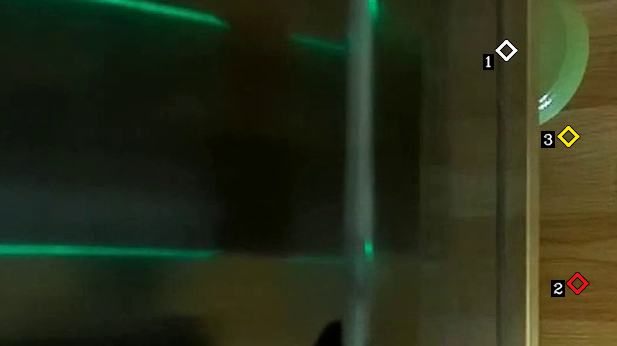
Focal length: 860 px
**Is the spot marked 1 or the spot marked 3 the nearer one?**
the spot marked 1

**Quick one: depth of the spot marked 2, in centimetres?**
about 89.5 cm

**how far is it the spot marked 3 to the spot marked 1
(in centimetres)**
about 34.5 cm

